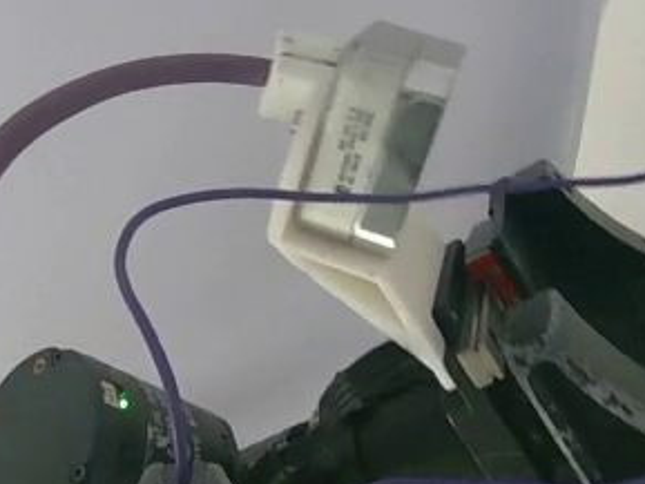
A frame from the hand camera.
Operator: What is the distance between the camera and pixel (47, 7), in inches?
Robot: 19.2 inches from the camera.
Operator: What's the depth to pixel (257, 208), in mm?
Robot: Depth: 607 millimetres.
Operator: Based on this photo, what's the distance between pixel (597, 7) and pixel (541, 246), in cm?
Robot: Close to 33.5 centimetres.
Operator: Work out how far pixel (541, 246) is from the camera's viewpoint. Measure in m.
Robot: Depth: 0.254 metres.
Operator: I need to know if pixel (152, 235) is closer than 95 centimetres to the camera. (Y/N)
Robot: Y
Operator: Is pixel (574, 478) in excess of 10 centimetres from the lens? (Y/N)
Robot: Y
